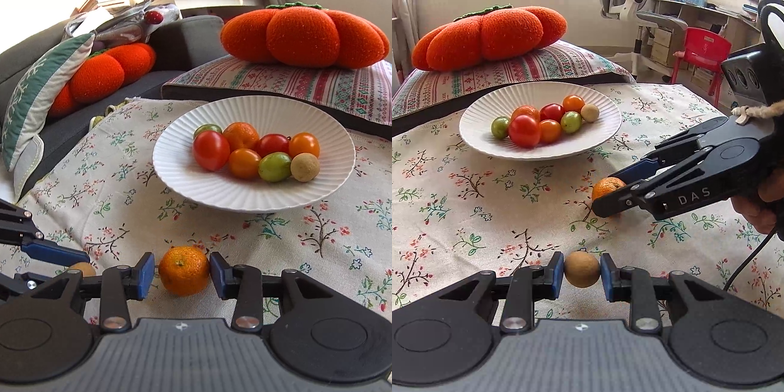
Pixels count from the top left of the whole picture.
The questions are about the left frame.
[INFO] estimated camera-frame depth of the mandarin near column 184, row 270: 13.2 cm
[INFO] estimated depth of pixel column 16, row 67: 61.1 cm
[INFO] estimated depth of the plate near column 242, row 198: 17.8 cm
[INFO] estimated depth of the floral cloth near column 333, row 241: 16.0 cm
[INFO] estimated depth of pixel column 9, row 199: 37.1 cm
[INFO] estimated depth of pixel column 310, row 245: 16.6 cm
